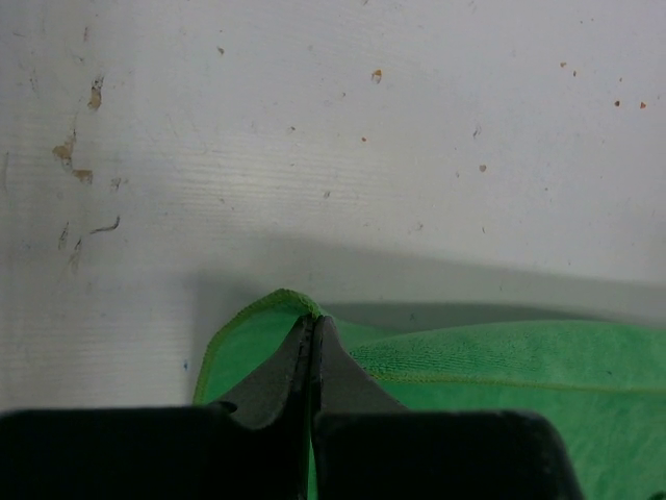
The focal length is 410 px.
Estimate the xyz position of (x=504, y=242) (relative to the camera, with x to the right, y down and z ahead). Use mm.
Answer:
(132, -9, 324)

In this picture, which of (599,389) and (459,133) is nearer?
(459,133)

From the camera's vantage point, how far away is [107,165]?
20.8cm

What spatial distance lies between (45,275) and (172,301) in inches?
2.46

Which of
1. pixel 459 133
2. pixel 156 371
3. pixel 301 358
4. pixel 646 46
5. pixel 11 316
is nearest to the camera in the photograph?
pixel 301 358

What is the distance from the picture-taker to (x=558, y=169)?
336 mm

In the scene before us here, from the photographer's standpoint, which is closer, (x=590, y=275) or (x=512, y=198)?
(x=512, y=198)

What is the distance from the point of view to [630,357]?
0.35m

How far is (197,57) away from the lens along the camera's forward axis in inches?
8.55

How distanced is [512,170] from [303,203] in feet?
0.57

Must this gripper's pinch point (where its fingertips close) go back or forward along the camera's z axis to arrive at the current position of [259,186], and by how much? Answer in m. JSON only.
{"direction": "forward", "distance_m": 0.093}

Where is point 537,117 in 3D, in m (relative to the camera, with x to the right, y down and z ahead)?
(0.157, -0.108, 0.319)

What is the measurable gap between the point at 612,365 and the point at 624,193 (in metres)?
0.16

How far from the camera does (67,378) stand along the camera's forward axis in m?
0.21

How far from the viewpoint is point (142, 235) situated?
0.22 m

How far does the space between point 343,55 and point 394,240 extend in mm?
123

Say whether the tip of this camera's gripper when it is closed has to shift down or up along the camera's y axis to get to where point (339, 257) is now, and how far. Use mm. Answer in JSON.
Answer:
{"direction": "up", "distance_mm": 21}

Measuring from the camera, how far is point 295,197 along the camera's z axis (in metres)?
0.25

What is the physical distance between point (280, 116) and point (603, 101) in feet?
0.94

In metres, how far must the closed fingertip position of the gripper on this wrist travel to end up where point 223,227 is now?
0.11

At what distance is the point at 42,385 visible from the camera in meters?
0.21

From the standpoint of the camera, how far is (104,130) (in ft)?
0.67

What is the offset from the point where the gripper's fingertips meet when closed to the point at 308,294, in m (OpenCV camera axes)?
(-0.012, 0.002, 0.116)

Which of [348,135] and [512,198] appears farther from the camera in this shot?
[512,198]

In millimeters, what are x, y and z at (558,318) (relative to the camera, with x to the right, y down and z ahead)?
(197, 59, 364)

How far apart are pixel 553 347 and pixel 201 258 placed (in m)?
0.28

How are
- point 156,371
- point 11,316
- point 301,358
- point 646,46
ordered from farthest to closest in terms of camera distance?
point 646,46, point 156,371, point 11,316, point 301,358
